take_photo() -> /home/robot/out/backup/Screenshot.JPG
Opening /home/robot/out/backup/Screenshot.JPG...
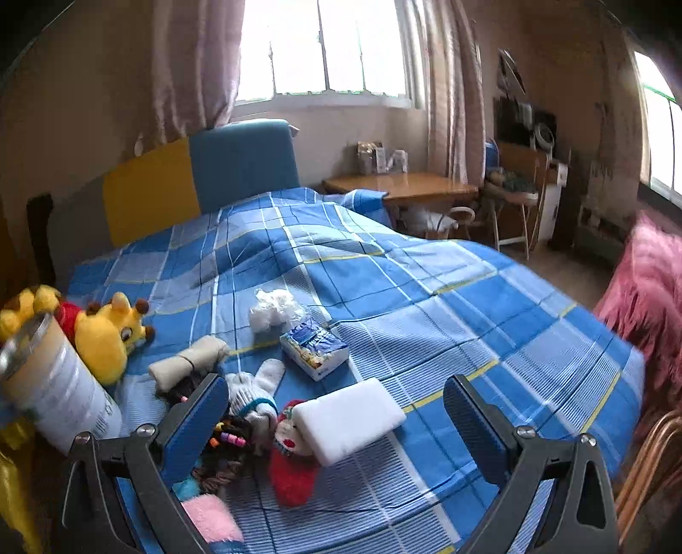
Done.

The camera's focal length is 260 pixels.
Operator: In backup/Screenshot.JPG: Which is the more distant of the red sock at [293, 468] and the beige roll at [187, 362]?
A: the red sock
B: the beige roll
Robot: B
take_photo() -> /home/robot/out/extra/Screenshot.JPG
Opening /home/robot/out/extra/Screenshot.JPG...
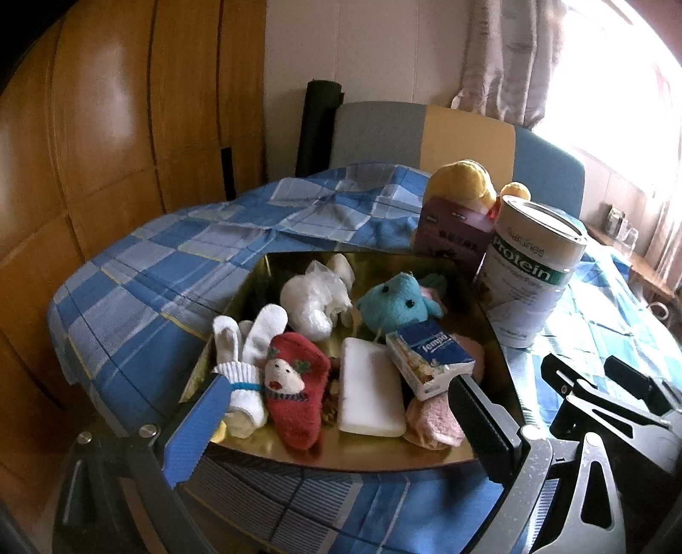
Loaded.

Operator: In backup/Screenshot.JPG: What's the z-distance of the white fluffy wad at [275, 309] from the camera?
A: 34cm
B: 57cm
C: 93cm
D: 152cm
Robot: A
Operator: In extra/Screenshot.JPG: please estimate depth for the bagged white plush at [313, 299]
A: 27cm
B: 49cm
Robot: A
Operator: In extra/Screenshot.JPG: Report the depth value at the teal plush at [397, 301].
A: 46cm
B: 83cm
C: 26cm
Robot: C
